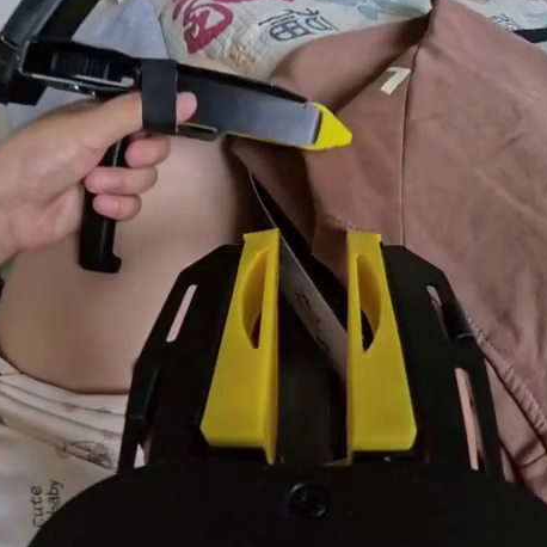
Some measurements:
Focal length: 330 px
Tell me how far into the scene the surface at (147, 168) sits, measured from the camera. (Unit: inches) Roughly 6.9 in.
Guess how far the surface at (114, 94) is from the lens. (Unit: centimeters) 13.7 cm, roughly.
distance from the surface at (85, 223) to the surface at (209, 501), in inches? 6.8 in
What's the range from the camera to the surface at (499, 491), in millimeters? Estimated at 42 mm.
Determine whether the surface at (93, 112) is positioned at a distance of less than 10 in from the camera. yes
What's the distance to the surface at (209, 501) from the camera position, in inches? About 1.9 in.
